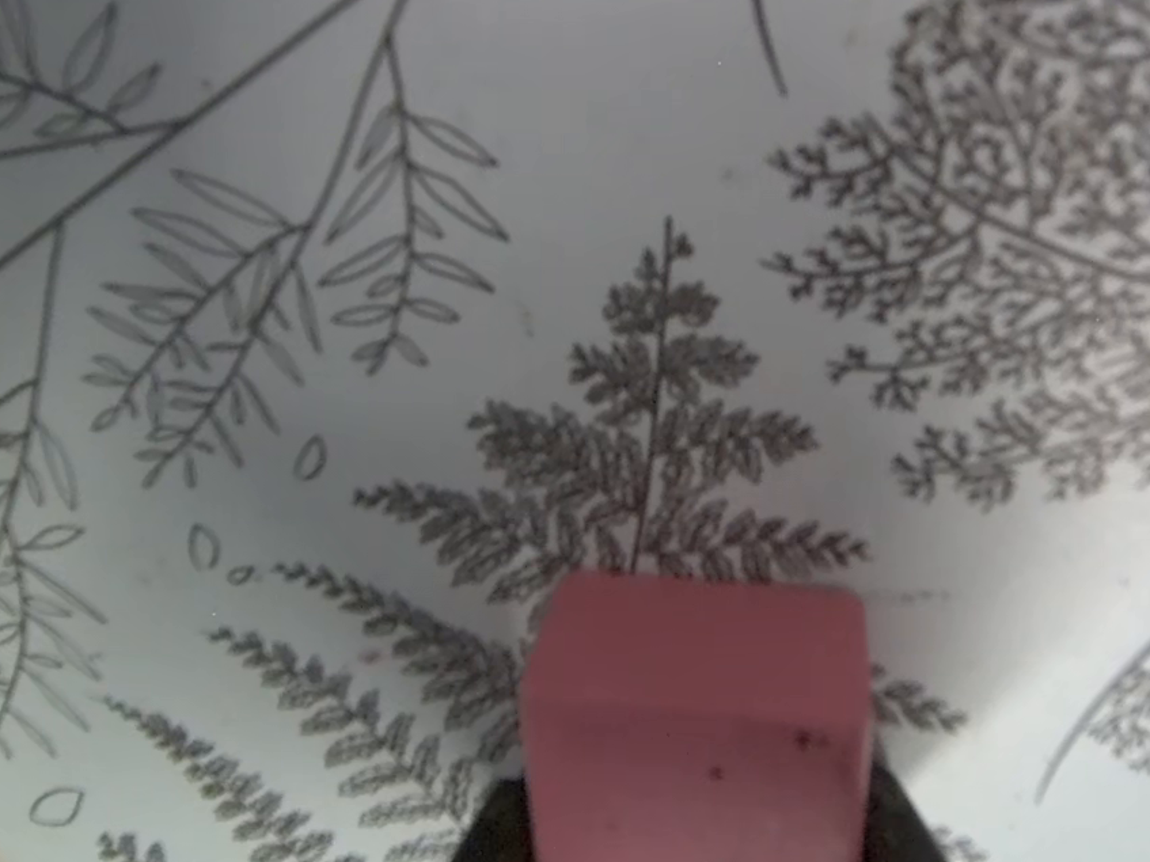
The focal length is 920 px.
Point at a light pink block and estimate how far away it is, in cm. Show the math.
Position in the image: (694, 717)
Endpoints: (534, 842), (860, 842)
Apparent size = 860 − 534 = 326 px
Physical size ≈ 3.1 cm
Distance = focal length × physical size / apparent size = 920 × 3.1 / 326 = 8.7 cm
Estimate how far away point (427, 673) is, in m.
0.096
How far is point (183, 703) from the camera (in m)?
0.102
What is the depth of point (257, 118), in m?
0.075
